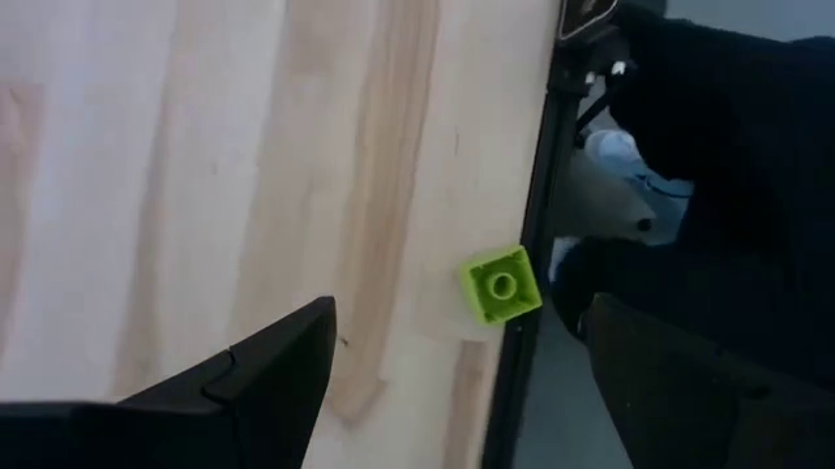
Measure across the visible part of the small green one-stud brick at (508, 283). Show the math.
Real size ≈ 3.6 cm
Endpoints: (466, 297), (534, 276)
Size in the image = √((534 - 466)² + (297 - 276)²) = 71 px
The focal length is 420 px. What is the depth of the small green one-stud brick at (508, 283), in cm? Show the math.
Distance = focal length × real size / size in the image = 420 × 3.6 / 71 = 21.3 cm
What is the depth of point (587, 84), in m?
0.215
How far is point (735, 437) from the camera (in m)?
0.061
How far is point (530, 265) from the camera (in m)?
0.234
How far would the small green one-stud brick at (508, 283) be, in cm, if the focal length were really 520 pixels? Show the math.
Distance = focal length × real size / size in the image = 520 × 3.6 / 71 = 26.4 cm
